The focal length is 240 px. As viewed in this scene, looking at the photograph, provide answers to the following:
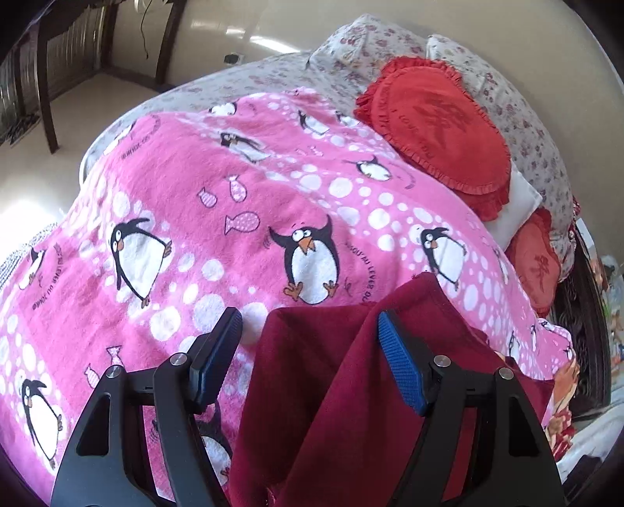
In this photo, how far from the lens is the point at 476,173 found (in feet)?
1.320

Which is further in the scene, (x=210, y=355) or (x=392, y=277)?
(x=392, y=277)

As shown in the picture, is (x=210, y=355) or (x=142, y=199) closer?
(x=210, y=355)

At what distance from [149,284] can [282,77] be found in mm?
503

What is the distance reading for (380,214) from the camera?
0.182 m

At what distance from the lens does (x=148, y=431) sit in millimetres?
77

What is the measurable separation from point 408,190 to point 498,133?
457mm

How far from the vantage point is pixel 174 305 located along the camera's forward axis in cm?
12.1

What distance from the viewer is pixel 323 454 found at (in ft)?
0.265

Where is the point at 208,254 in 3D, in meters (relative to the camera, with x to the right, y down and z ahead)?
(-0.059, 0.000, 0.132)

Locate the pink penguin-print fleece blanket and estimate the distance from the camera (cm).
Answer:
(242, 218), 13.8 cm

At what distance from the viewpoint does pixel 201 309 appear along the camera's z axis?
121mm

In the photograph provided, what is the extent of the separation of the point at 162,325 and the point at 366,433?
0.124m

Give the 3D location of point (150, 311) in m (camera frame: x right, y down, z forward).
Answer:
(-0.095, 0.034, 0.119)

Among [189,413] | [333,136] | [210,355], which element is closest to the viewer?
[189,413]

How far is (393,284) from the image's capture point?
155mm

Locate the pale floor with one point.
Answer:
(23, 211)

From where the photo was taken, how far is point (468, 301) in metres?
0.168

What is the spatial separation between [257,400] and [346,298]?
78mm
